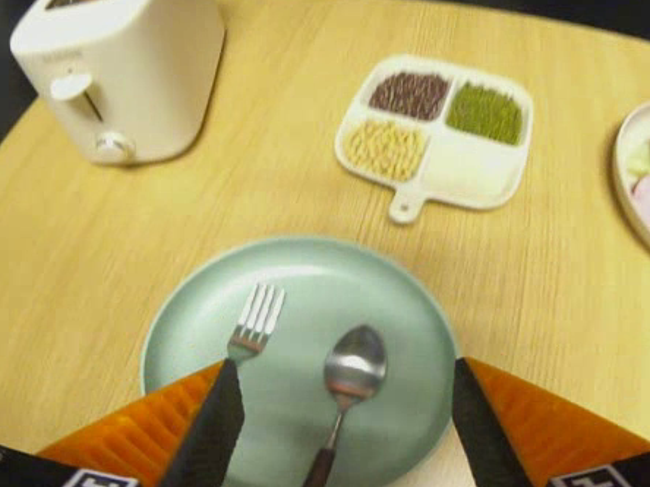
distance camera to pixel (x=533, y=446) (inches) ... 3.8
the pale green plate located at (x=396, y=318) depth from viewpoint (inches) ... 12.9
the white toaster located at (x=128, y=47) → the spoon located at (x=347, y=392) length (inches) ... 12.3
camera depth of the fork located at (x=256, y=322) (inches) ... 13.4
